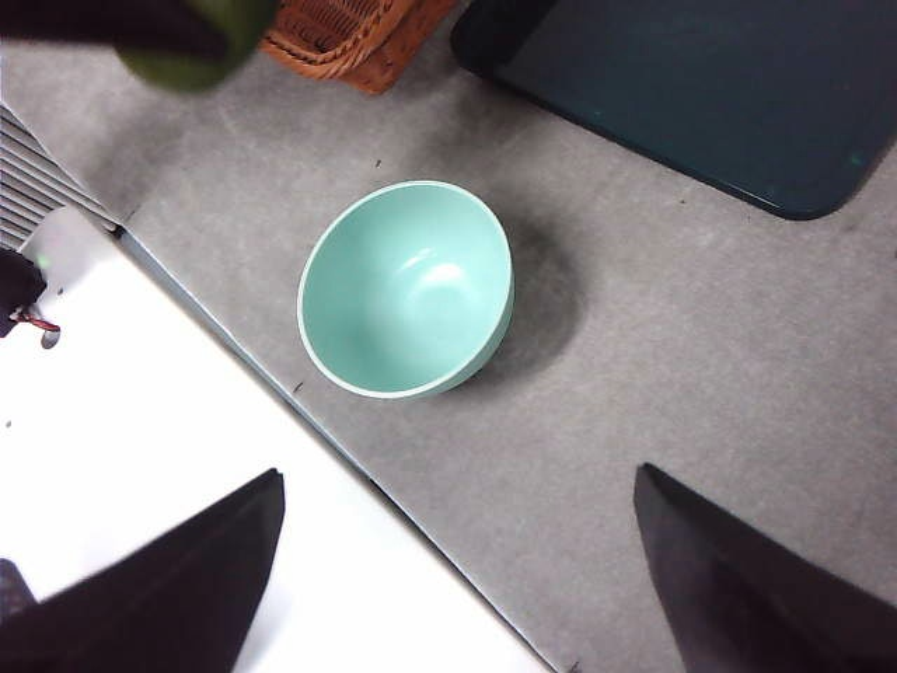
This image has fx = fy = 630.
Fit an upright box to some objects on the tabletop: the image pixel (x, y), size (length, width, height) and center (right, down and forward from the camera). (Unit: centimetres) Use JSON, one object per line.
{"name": "mint green bowl", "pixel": [408, 293], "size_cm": [11.7, 11.0, 5.6], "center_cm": [-1.5, -2.0, 35.0]}

